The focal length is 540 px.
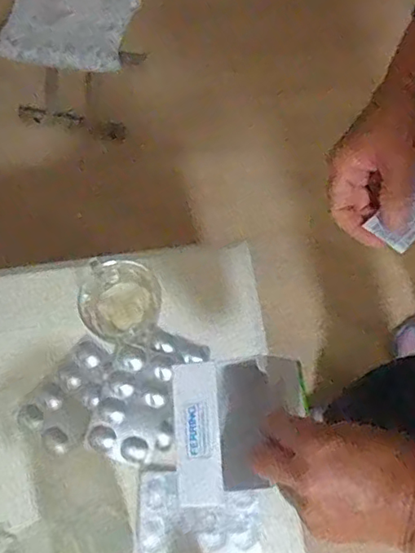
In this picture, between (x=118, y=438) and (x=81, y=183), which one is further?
(x=81, y=183)

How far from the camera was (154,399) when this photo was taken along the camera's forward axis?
29.55 inches

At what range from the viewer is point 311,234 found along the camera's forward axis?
1.426 meters

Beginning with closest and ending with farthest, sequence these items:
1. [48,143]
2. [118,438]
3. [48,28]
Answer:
[118,438] < [48,28] < [48,143]

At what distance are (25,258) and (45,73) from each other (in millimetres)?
565

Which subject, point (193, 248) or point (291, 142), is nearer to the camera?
point (193, 248)

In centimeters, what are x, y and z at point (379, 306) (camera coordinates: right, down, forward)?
(40.7, 6.4, 129.8)

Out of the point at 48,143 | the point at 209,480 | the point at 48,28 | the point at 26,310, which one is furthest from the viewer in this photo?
the point at 48,143

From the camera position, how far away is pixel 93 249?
5.701 feet

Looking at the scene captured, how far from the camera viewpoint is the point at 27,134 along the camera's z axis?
4.843ft

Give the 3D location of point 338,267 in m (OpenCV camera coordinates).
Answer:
(0.333, -0.029, 1.378)

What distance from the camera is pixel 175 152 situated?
1.611 m

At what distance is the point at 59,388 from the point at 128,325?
121mm

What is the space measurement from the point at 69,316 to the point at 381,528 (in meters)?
0.543

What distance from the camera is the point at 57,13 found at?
1.246m

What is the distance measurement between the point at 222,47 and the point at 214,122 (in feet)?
0.739

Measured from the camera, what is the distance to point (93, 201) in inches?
64.85

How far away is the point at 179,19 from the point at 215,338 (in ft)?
3.147

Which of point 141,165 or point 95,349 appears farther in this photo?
point 141,165

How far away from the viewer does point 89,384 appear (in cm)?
76.8

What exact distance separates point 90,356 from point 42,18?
0.887 m

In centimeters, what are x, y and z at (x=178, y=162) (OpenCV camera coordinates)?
(-8.6, -35.2, 163.5)

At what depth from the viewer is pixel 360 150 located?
1.379ft
